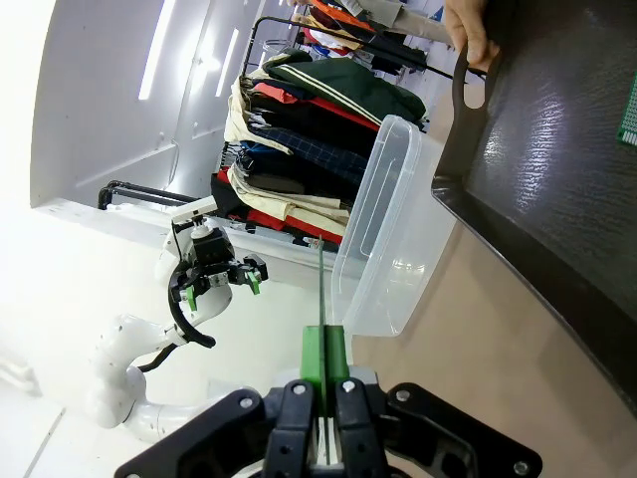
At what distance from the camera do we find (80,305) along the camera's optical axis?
1909mm

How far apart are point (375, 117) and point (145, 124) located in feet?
8.21

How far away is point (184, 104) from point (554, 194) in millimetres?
4308

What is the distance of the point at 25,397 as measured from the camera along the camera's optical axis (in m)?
2.26

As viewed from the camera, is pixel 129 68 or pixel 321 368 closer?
pixel 321 368

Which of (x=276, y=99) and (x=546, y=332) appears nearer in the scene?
(x=546, y=332)

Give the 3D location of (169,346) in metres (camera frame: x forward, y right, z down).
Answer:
(0.768, -0.348, 0.231)

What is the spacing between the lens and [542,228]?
9.62 inches

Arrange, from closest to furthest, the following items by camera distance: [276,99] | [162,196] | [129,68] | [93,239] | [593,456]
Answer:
[593,456] → [276,99] → [93,239] → [162,196] → [129,68]

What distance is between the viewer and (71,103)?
68.79 inches

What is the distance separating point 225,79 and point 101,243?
417.5cm

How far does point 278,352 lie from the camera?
6.452ft

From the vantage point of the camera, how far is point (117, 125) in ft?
8.11

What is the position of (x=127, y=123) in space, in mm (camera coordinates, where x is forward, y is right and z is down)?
(2642, -1629, -1047)

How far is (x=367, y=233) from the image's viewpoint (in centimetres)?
64.1

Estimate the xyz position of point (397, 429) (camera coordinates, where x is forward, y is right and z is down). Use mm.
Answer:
(96, 23, 55)

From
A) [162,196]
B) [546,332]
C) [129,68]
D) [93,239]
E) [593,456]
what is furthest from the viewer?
[129,68]

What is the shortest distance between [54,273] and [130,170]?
4.738 feet

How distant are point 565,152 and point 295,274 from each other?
68.70 inches

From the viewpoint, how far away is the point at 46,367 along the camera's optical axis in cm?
219.3

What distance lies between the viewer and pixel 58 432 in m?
2.15

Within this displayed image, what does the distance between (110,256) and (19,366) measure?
1.80m

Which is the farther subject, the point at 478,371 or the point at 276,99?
the point at 276,99
